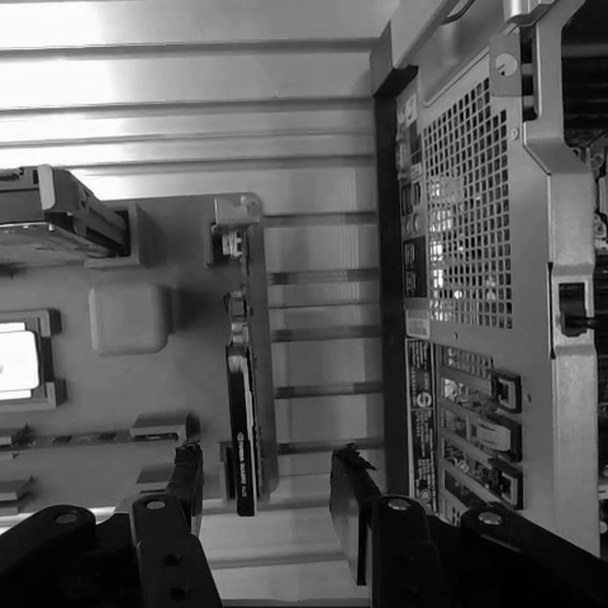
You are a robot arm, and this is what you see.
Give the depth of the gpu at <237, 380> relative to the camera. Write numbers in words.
Twenty-six centimetres.

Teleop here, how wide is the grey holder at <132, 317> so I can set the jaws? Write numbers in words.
Three centimetres.

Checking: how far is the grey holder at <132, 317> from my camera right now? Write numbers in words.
Twenty centimetres.

